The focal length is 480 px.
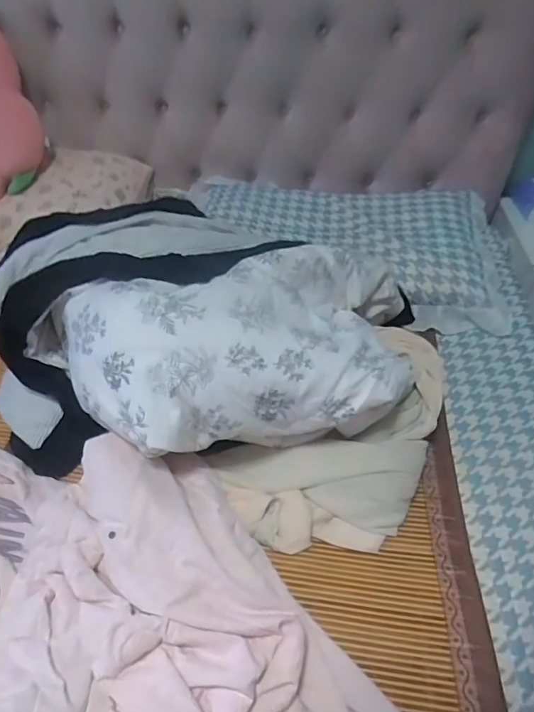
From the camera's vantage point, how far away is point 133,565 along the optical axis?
0.58m

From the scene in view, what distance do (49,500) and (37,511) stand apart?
0.02 m

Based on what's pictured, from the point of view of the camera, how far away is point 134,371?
0.66 metres

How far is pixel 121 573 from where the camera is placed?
57.5 cm

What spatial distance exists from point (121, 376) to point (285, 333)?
0.786ft

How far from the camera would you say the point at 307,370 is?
2.216 ft

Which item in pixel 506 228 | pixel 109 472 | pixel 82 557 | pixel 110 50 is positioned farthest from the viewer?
pixel 506 228

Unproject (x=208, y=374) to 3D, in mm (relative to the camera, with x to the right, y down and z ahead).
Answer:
(-80, 27, 644)

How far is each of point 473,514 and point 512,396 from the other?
10.84 inches

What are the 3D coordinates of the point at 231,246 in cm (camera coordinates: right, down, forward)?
(-6.6, -19.1, 87.2)

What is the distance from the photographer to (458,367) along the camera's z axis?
3.219ft

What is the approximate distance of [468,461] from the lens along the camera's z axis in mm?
821

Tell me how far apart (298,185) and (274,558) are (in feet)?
3.68

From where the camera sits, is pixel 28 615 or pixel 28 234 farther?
pixel 28 234

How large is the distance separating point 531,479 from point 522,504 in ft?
0.17

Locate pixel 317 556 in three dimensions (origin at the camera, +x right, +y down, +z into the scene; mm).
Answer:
(73, 294, 690)

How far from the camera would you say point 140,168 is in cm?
141.3

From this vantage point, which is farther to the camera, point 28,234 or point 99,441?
point 28,234

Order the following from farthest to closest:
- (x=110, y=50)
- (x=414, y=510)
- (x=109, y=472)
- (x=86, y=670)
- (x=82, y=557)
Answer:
(x=110, y=50) → (x=414, y=510) → (x=109, y=472) → (x=82, y=557) → (x=86, y=670)

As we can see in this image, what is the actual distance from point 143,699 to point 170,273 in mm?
588

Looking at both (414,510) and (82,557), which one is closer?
(82,557)

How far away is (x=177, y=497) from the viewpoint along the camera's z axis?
67.5cm

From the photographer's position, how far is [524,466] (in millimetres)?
806
